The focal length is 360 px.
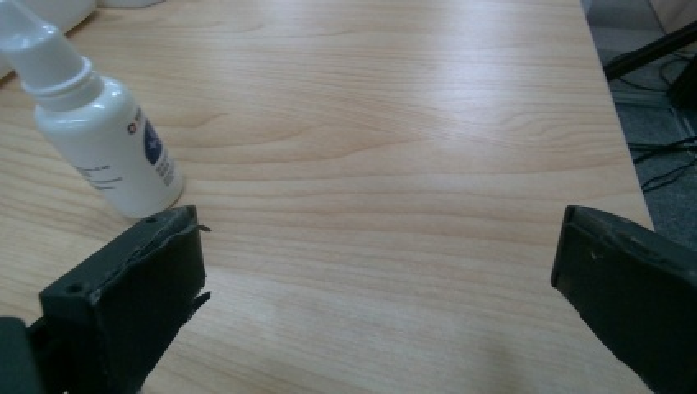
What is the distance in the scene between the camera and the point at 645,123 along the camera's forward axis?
1066 mm

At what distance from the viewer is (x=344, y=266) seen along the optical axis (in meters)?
0.13

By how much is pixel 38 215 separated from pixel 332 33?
19.3cm

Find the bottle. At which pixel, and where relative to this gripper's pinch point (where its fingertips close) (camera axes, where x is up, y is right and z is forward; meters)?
[102, 143], offset (0.027, -0.092, 0.008)

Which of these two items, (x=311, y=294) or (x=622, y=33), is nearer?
(x=311, y=294)

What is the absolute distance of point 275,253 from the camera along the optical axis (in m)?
0.14

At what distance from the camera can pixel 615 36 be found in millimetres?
1343

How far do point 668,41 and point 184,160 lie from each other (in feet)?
4.38

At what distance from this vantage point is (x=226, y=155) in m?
0.17

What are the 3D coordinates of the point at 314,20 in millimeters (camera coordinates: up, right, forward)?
(127, -23, 253)

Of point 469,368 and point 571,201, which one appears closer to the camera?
point 469,368

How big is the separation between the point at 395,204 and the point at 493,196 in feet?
0.14

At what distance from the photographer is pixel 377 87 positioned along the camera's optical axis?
0.20m

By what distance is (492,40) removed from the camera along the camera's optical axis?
0.731 ft

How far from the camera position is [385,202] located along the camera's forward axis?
0.491ft

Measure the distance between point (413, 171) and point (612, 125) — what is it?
101 millimetres

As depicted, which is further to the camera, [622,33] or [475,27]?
[622,33]

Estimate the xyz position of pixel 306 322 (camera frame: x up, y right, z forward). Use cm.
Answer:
(-4.2, -1.4, 12.1)
